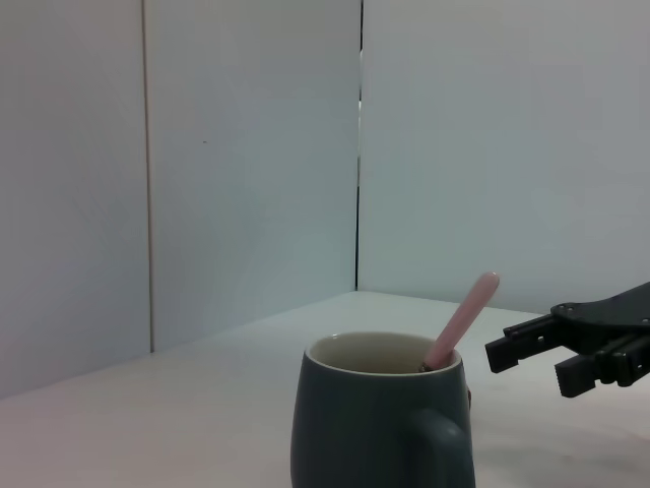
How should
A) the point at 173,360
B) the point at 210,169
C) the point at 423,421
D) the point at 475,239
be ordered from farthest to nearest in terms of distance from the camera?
1. the point at 475,239
2. the point at 210,169
3. the point at 173,360
4. the point at 423,421

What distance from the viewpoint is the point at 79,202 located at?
535mm

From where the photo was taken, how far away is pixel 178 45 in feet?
2.018

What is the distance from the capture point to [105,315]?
56.8 centimetres

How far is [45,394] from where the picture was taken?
0.504 meters

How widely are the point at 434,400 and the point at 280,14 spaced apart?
1.976 ft

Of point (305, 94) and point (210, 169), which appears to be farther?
point (305, 94)

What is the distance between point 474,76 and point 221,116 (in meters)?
0.376

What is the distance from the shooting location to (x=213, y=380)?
541 millimetres

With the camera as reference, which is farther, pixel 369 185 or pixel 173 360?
pixel 369 185

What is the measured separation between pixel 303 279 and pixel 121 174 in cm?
33.4

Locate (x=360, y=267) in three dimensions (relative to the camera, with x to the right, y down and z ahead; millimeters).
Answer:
(65, 33, 963)

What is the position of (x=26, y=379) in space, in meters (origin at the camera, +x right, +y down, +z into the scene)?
(-0.237, 0.108, 0.508)

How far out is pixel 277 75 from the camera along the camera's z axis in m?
0.756

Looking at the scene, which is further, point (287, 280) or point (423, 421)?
point (287, 280)

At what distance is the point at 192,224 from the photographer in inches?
25.61

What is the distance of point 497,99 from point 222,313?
466 mm

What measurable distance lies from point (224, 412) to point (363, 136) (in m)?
0.572

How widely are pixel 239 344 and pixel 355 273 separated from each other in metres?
0.349

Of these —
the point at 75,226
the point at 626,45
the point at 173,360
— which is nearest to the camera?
the point at 75,226

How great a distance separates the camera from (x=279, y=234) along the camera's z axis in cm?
78.5

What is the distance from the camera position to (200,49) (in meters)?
0.642

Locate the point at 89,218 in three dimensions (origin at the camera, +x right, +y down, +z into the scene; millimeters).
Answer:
(-200, -25, 545)
